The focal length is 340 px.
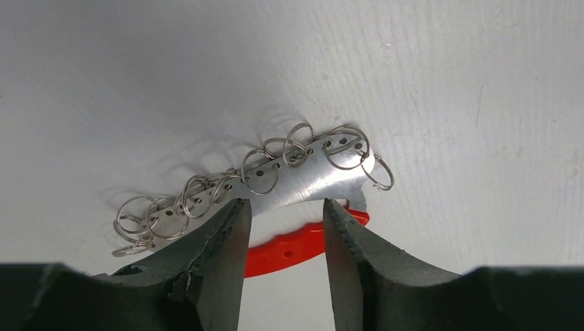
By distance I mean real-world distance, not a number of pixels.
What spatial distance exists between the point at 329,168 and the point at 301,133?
29mm

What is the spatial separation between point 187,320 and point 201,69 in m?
0.119

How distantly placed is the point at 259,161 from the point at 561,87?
0.546 feet

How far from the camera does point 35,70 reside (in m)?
0.144

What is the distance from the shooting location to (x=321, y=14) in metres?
0.143

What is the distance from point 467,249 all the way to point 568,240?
8.5 cm

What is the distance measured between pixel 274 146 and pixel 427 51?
0.088 meters

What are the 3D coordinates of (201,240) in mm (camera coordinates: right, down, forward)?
(-25, 21, 93)

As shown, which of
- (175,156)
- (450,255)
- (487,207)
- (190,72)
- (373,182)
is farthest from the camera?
(450,255)

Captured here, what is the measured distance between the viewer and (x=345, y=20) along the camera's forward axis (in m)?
0.145

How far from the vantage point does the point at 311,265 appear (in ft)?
0.828

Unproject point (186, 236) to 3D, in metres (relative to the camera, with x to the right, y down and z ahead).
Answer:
(-0.031, 0.021, 0.097)

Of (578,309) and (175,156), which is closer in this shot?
(578,309)

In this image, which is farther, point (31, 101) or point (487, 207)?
point (487, 207)

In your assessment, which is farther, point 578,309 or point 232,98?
point 232,98

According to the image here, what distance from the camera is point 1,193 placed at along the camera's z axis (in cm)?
18.2

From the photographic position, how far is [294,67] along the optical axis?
6.14 inches

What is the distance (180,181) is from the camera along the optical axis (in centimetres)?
19.0

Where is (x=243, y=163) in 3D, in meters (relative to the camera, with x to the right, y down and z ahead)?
(-0.027, -0.001, 0.184)

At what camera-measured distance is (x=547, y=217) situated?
24.6cm

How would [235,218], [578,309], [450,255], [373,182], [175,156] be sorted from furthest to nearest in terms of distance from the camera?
[450,255] > [373,182] > [175,156] > [235,218] > [578,309]

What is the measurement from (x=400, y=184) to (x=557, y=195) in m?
0.118

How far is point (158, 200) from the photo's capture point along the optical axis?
19.7cm
